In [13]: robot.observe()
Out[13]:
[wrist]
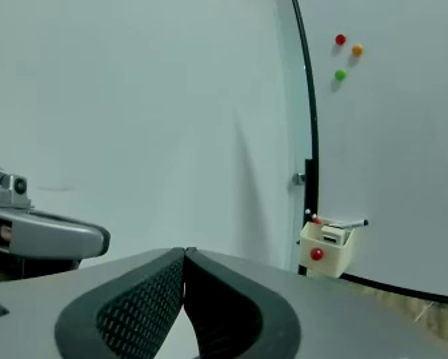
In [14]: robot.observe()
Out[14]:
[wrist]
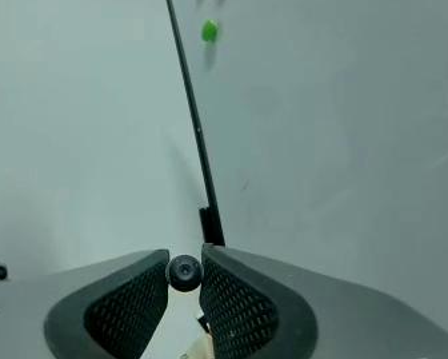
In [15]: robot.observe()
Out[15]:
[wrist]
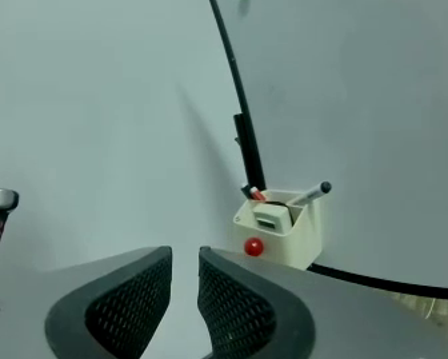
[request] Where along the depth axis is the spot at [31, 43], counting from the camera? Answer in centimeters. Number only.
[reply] 39.5
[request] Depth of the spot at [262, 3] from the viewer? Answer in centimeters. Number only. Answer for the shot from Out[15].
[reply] 27.9
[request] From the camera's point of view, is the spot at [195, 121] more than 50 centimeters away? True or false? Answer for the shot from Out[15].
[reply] True
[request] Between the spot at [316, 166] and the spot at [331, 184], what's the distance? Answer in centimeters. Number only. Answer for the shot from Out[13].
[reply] 6.5
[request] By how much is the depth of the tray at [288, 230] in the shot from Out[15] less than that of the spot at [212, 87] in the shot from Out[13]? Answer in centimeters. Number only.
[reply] 56.6
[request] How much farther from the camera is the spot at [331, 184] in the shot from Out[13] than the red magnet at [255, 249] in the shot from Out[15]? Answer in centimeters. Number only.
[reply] 22.9
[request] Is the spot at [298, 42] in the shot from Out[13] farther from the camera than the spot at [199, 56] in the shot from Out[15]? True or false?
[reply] True
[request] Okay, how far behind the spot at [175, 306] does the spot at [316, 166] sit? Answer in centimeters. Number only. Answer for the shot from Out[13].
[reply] 46.5
